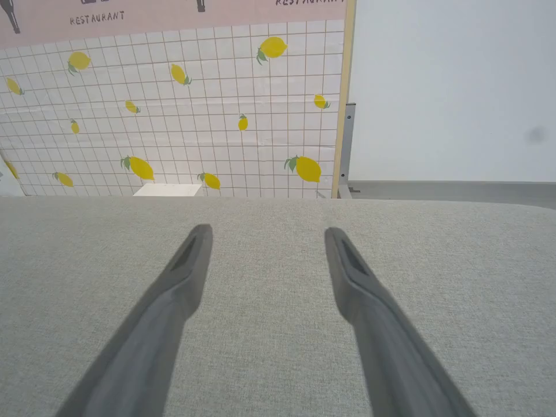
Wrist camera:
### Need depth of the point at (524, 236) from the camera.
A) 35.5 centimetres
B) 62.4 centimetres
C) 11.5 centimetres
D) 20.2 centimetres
A)

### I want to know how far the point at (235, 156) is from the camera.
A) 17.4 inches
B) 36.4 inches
B)

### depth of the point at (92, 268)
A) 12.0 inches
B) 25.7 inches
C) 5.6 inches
A)

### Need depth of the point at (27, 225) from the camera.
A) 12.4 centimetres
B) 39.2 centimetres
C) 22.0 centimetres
B)

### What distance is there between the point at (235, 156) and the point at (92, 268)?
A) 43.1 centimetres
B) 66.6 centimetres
B)

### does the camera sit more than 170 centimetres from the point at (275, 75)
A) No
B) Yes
A)

